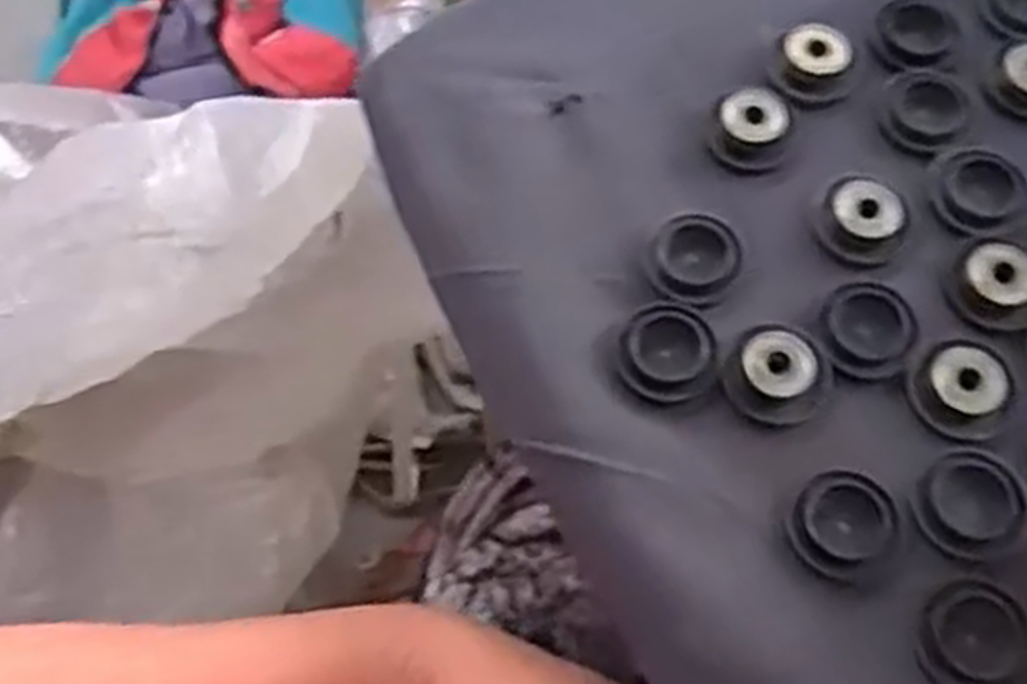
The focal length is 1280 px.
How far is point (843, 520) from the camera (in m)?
0.375
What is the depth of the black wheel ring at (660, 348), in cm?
40.7
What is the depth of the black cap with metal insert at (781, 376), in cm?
40.1
